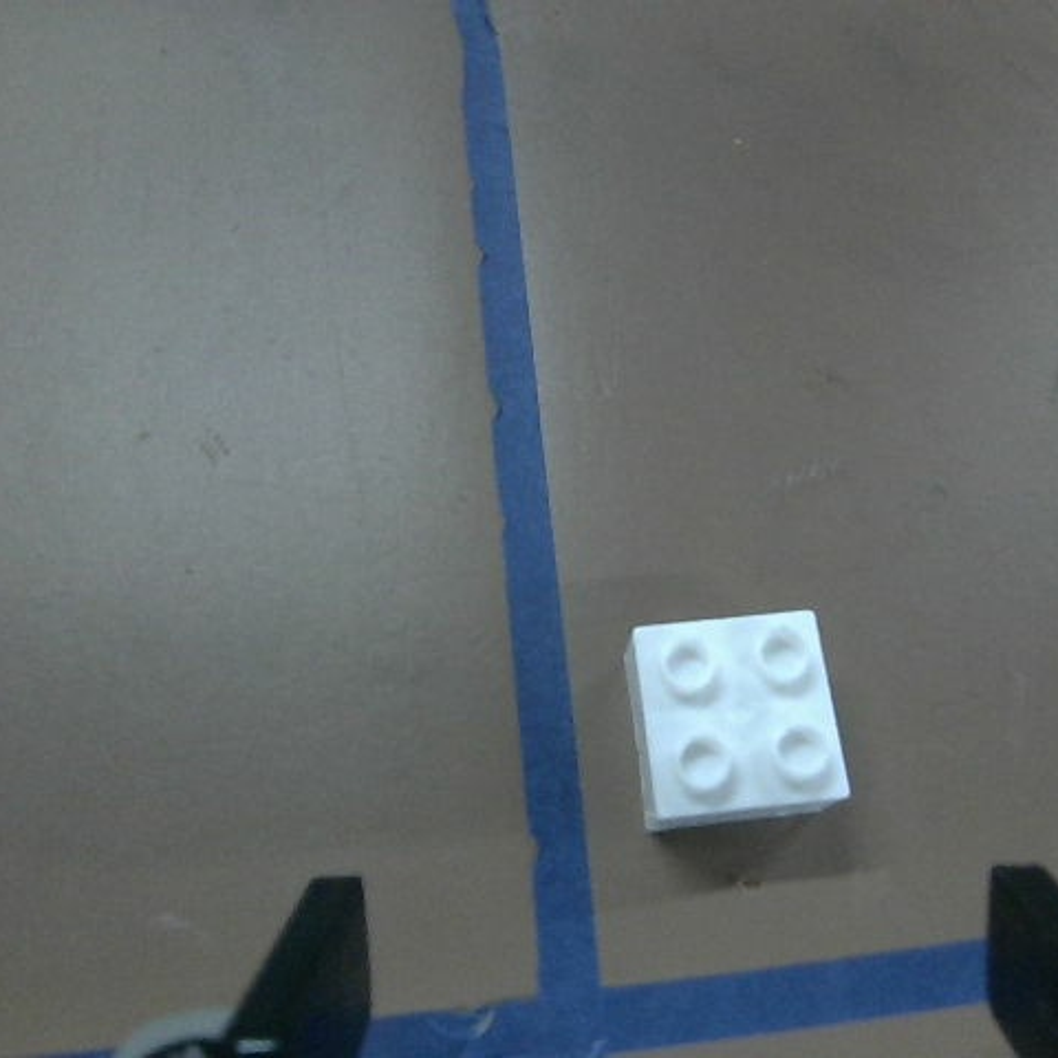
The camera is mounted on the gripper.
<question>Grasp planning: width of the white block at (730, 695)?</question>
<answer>3.2 centimetres.</answer>
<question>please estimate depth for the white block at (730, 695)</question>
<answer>17.0 centimetres.</answer>
